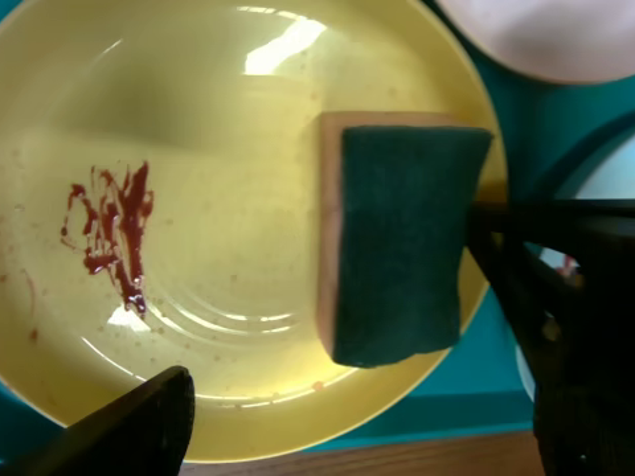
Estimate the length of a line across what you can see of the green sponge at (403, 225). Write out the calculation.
Real size: about 9.7 cm
Edges: (402, 360), (405, 113)
Apparent size = sqrt((405 - 402)^2 + (360 - 113)^2) = 247 px
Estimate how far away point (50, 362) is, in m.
0.150
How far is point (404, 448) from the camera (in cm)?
23.9
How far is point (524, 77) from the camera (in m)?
0.179
